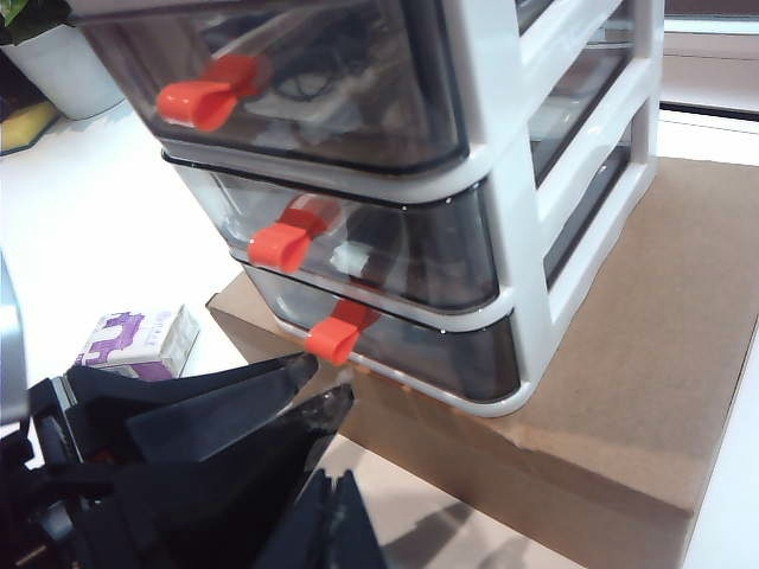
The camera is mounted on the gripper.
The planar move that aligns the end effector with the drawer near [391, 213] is 1 cm right and 2 cm up.
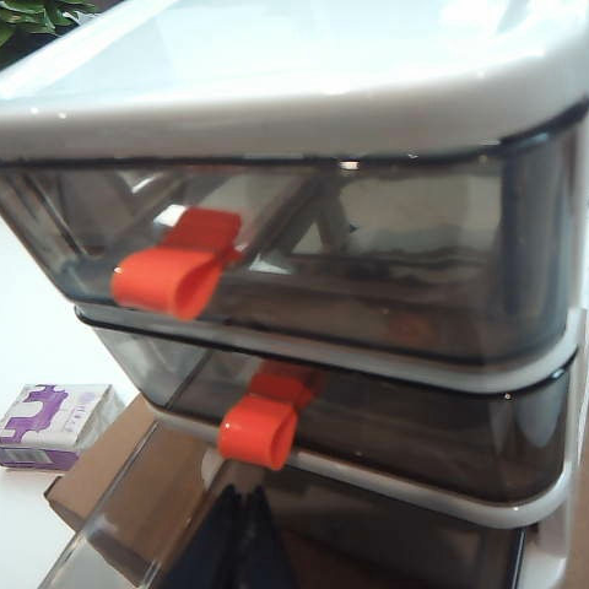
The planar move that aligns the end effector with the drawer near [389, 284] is 2 cm right and 3 cm up.
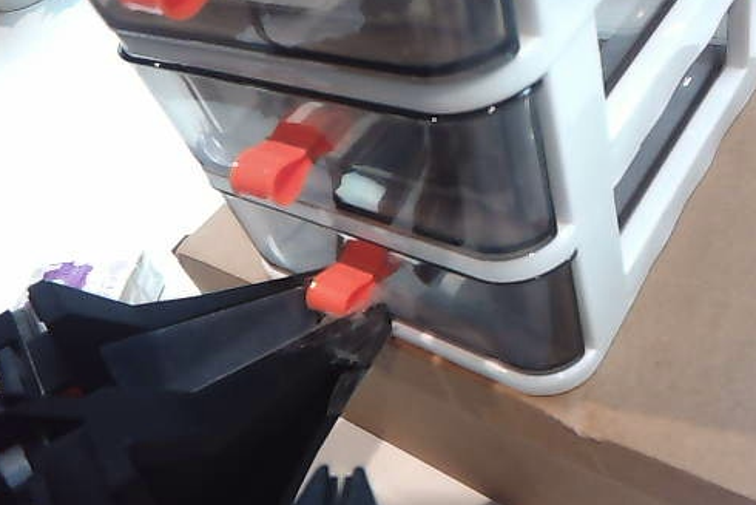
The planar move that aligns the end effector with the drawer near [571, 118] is 4 cm right and 2 cm up.
